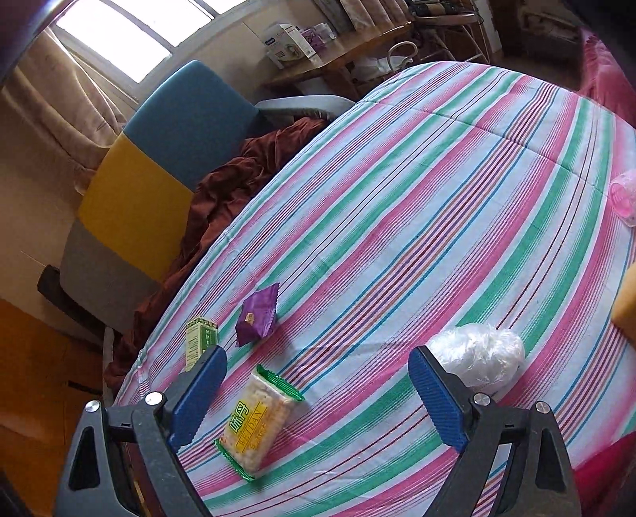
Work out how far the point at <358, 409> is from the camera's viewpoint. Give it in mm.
163

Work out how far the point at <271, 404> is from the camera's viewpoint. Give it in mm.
183

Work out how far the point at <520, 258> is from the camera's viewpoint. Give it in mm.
138

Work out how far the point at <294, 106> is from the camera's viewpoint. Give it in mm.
523

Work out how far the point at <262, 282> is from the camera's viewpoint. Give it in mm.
278

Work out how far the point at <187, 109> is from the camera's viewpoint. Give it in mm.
598

